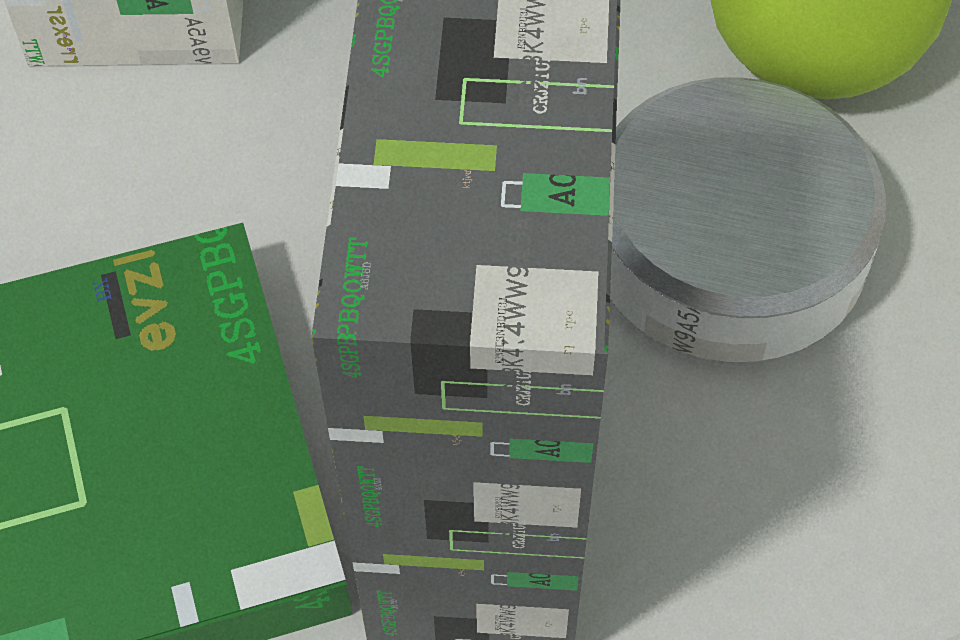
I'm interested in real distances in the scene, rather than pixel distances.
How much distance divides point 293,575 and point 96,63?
0.206m

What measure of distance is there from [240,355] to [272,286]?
1.73 inches

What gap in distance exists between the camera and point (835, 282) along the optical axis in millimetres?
484

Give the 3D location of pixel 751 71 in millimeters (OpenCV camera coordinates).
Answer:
(86, -78, 543)

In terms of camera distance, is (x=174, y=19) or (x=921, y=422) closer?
(x=921, y=422)

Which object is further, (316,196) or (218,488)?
(316,196)

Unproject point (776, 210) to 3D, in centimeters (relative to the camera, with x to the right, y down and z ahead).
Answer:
(8.5, -3.1, 49.4)

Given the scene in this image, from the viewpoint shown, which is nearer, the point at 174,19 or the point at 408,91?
the point at 408,91

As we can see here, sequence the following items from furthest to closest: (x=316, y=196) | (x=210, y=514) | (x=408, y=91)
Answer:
(x=316, y=196) → (x=210, y=514) → (x=408, y=91)

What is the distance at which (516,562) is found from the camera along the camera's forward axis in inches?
15.98

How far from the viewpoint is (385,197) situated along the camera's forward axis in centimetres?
33.5

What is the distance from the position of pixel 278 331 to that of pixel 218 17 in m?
0.107

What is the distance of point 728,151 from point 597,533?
0.390 feet

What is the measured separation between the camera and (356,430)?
0.352 metres

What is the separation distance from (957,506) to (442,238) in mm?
221

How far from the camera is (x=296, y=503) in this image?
462 mm

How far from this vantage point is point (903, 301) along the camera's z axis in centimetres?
52.0

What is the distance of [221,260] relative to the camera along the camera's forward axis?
1.644 ft

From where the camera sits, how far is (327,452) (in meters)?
0.495

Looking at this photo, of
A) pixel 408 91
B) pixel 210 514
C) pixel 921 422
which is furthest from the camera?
pixel 921 422

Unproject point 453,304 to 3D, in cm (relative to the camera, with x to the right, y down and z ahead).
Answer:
(-0.5, -0.3, 32.3)

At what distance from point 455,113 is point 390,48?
22mm

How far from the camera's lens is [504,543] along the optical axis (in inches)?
15.62
